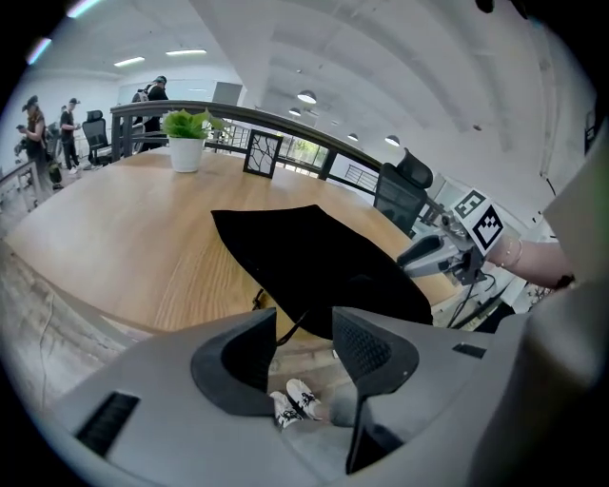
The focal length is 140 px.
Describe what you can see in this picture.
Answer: A gripper with dark jaws is in front of a wooden table holding a black item, a potted plant and a dark-framed object, while a second gripper with square black-and-white markers is at the right and people stand in the background of a bright office.
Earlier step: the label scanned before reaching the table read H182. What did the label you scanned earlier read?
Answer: The label I scanned earlier read H182.
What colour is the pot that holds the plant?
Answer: White
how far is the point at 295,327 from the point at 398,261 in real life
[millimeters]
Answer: 233 millimetres
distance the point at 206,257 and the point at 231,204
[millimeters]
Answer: 151 millimetres
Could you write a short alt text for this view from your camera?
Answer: A gripper reaches toward a dark, angular item at the edge of a wooden table in an open office.
